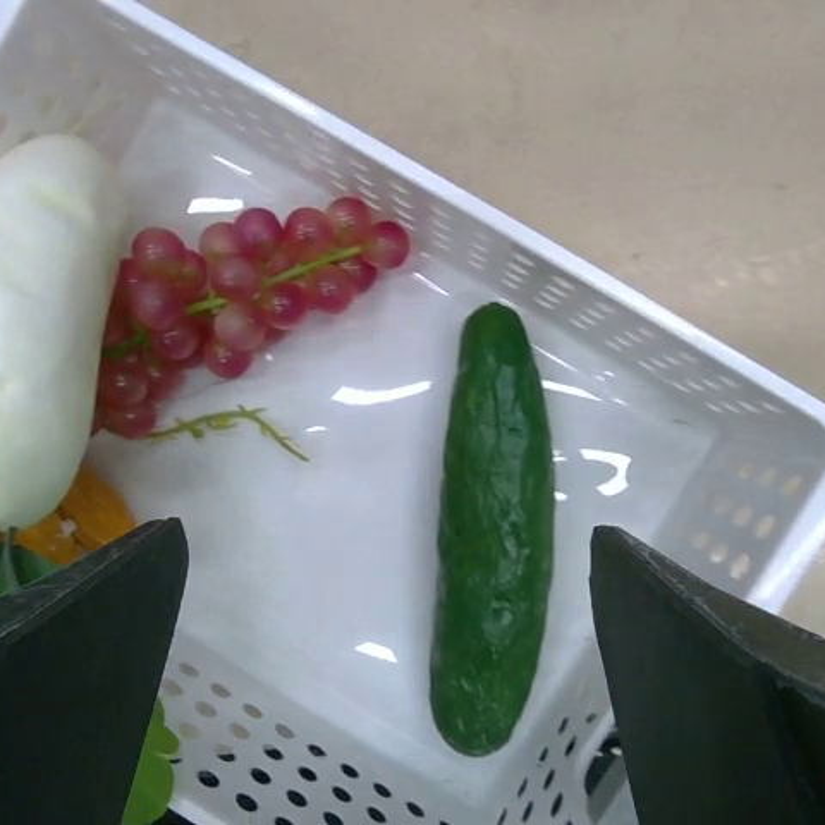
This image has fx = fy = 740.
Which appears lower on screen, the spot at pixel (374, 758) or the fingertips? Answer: the spot at pixel (374, 758)
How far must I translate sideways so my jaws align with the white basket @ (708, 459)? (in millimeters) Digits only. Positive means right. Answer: 121
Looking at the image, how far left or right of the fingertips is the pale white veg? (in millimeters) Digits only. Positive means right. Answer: -114
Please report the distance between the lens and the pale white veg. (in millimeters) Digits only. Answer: 213
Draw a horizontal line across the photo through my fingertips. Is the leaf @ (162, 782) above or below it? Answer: below
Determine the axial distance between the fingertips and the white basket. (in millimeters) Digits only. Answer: 102
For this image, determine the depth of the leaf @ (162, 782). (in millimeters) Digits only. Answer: 229
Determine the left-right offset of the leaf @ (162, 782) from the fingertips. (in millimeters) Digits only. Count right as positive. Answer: -74
